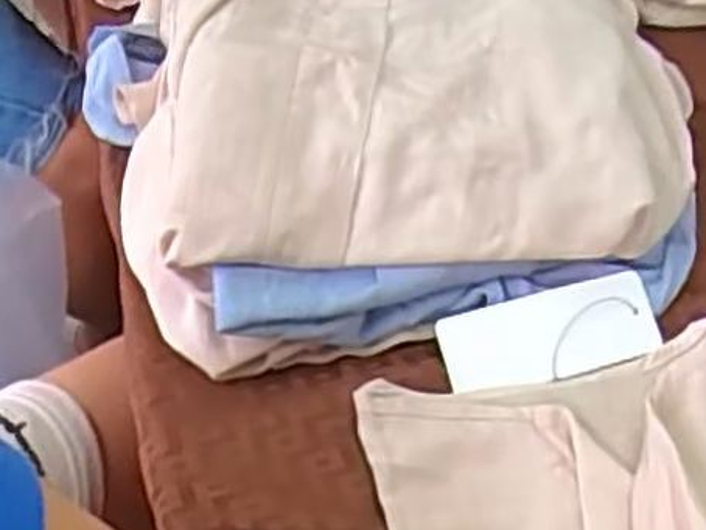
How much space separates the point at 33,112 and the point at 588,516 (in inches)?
23.58

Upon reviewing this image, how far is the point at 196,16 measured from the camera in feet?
1.999

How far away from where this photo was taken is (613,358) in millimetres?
570

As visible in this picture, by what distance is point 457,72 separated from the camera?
58.3 cm

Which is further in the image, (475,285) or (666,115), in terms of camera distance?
(666,115)

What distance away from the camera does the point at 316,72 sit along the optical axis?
57.3cm

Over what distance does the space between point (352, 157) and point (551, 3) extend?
176mm

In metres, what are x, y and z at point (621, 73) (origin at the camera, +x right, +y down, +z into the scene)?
(0.152, -0.109, 0.605)

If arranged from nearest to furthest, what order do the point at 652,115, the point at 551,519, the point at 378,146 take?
the point at 551,519
the point at 378,146
the point at 652,115

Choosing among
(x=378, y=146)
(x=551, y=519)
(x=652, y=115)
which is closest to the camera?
(x=551, y=519)

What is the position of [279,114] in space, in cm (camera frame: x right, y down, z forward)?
(-3.8, -7.8, 55.2)

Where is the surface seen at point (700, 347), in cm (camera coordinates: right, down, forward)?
(18.2, 4.3, 56.3)

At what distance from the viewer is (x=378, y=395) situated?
0.532m

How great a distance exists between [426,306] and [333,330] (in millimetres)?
52

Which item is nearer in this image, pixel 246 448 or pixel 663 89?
pixel 246 448

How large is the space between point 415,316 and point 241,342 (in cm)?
9.4

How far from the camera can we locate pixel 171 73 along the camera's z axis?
58.7 centimetres

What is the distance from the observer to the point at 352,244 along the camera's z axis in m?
0.540

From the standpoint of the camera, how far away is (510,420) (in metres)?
0.529

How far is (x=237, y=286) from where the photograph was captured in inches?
20.60

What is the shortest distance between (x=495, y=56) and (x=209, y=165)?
0.573 ft

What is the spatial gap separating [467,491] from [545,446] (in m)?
0.047

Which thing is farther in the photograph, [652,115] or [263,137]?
[652,115]
